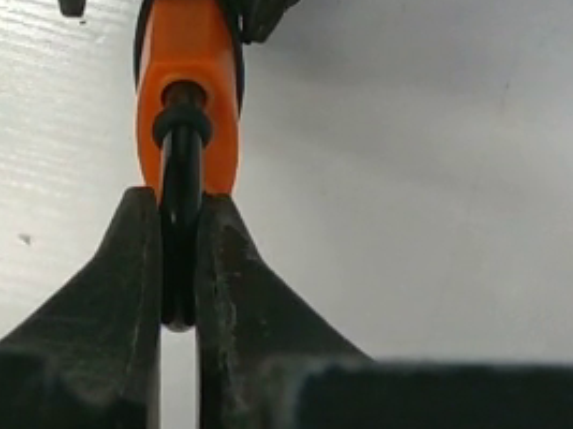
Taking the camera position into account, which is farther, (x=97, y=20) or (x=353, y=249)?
(x=353, y=249)

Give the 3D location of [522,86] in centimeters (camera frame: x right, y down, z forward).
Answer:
(6.6, -3.7, 24.3)

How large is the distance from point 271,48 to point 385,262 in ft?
0.237

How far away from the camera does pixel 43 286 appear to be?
247mm

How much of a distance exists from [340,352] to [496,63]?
17.4 cm

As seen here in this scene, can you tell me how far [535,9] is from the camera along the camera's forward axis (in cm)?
23.7

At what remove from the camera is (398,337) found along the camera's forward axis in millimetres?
264

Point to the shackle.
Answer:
[181,146]

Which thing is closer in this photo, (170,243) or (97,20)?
(170,243)

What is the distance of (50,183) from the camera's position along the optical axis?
23.7 cm

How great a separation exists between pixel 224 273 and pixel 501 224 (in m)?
0.167

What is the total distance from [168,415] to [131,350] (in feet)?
0.042

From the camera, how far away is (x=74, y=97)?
230 millimetres

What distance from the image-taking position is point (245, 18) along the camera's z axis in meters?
0.184

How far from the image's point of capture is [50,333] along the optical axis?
0.084 metres

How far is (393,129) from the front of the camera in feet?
0.797

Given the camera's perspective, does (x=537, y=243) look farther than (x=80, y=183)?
Yes

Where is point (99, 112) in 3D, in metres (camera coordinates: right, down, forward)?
(-0.053, -0.029, 0.232)
